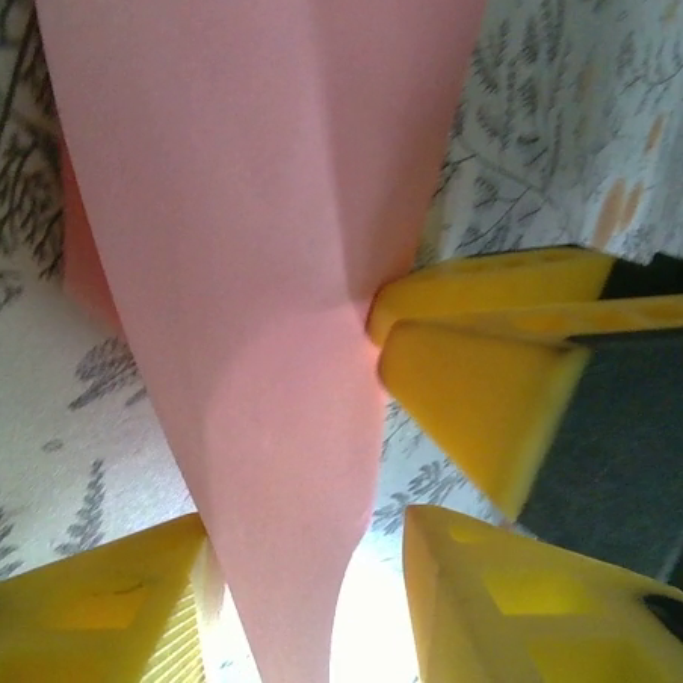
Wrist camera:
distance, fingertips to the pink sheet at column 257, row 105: 7.1 centimeters
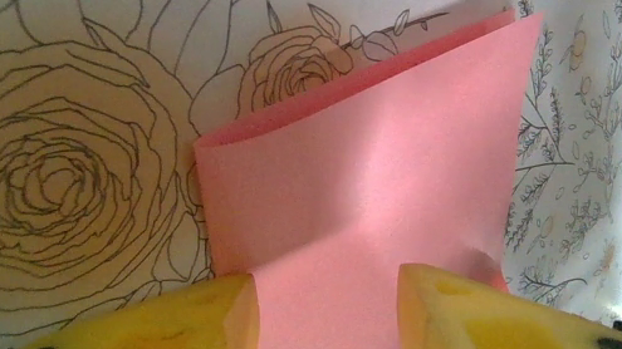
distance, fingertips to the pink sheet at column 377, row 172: 2.7 centimeters
